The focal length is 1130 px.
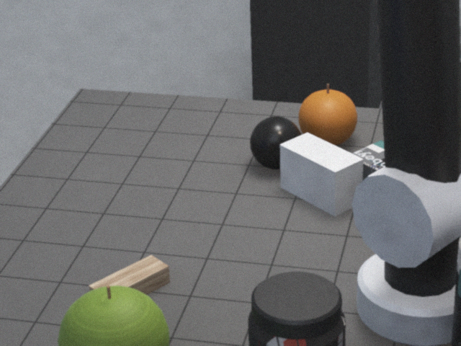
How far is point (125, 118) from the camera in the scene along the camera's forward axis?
1.25 m

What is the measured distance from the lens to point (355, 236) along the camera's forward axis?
1.02 meters

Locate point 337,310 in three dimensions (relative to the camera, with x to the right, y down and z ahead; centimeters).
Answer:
(6.9, 8.8, 72.6)

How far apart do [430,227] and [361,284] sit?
102 millimetres

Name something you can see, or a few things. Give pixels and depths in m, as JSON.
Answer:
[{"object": "ball", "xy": [271, 140], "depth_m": 1.099}, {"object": "block", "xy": [320, 173], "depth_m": 1.044}]

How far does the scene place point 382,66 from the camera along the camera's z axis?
2.657 ft

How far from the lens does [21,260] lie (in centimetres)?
100.2

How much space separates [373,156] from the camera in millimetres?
1063

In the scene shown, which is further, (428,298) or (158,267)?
(158,267)

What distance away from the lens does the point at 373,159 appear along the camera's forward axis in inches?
41.64

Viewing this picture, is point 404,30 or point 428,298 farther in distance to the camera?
point 428,298

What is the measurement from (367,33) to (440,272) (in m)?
1.64

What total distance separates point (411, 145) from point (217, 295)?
0.23 meters

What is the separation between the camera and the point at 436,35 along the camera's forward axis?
2.557 feet

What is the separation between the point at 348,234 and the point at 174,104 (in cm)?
33.3

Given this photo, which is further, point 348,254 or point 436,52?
point 348,254

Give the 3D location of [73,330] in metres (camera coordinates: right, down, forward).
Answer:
(-0.112, 0.112, 0.805)

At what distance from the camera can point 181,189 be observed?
110.2cm
